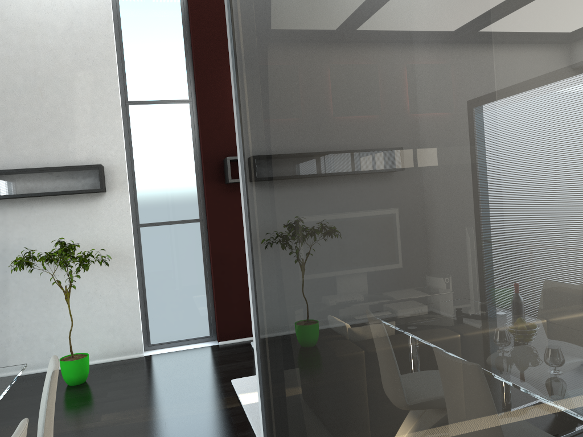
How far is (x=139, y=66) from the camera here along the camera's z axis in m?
6.17

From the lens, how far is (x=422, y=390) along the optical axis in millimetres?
725

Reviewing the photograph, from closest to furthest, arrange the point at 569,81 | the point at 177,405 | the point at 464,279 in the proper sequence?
the point at 569,81
the point at 464,279
the point at 177,405

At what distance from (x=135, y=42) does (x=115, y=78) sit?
58 cm

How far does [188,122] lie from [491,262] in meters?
6.11

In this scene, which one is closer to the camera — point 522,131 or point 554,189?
point 554,189

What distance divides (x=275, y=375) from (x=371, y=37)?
4.06 ft

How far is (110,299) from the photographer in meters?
5.92

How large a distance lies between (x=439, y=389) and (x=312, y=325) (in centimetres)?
58

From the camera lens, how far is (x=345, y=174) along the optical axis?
0.94 m

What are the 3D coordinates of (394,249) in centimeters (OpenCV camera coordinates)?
(16, 5, 77)

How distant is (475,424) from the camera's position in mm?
606

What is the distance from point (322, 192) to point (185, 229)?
546 cm

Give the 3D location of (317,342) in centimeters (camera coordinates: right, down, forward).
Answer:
(6, 29, 120)

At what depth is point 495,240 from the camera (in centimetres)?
54

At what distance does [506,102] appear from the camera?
19.9 inches

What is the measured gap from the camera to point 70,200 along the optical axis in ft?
19.0

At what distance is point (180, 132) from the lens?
6310mm

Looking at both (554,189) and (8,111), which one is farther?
(8,111)

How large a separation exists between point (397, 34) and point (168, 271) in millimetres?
5915

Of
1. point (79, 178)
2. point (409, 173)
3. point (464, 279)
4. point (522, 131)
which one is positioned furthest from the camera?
point (79, 178)

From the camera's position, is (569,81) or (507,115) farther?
(507,115)

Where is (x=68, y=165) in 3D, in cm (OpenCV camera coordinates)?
(-256, -60, 577)
